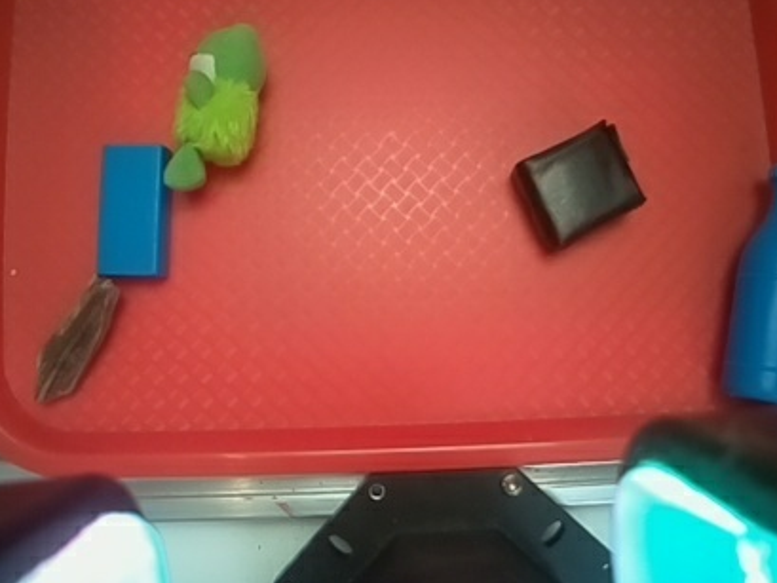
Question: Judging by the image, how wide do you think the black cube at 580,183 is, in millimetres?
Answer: 51

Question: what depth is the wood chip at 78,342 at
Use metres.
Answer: 0.283

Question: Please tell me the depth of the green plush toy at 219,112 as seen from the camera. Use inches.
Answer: 10.4

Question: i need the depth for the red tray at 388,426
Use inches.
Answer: 11.6

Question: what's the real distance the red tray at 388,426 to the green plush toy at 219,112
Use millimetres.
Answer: 159

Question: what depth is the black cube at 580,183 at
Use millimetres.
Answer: 284

